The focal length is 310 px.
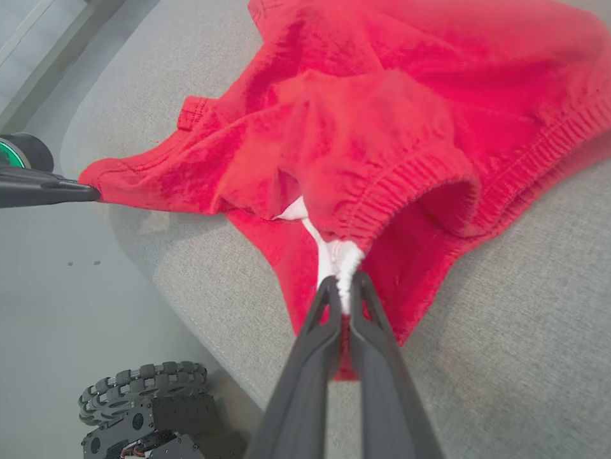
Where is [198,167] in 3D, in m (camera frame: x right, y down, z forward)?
(-0.071, -0.042, 0.220)

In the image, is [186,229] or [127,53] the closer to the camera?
[186,229]

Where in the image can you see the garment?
(418, 127)

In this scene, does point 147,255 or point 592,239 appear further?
point 147,255

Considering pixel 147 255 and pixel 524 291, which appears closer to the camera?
pixel 524 291

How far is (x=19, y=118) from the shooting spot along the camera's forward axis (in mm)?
1607

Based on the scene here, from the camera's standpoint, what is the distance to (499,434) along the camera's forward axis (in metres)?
0.118

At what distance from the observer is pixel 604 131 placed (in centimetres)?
11.2

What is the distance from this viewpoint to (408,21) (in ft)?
0.566

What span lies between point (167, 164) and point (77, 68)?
1847 mm

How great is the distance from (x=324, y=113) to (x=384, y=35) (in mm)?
86

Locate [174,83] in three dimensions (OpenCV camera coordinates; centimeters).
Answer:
(-13.5, -15.1, 33.8)

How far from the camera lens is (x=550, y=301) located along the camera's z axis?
119mm

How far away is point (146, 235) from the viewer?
0.288 metres

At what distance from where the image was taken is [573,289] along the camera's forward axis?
0.381 feet

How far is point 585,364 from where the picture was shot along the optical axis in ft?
0.354

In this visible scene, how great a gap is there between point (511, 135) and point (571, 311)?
81 millimetres

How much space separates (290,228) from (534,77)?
5.74 inches
